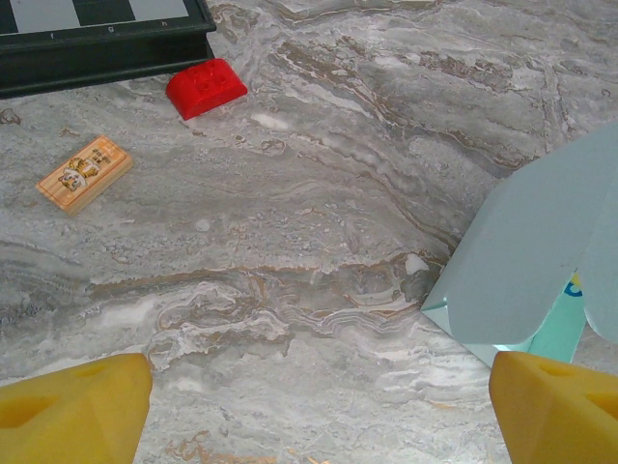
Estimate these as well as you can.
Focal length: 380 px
1. Is the small printed wooden tile @ (x=101, y=161) lost if only the right half of the frame is kept?
Yes
2. If the robot kept only the left half of the image, would the part of the paper box @ (x=531, y=271) still be visible?
No
3. Along the camera's left-right direction, which way would the red block @ (x=203, y=87) have to move to get farther from the small printed wooden tile @ (x=101, y=161): left or right?
Right
4. Would the red block @ (x=203, y=87) survive a crop that discards everything to the right of the gripper?
Yes
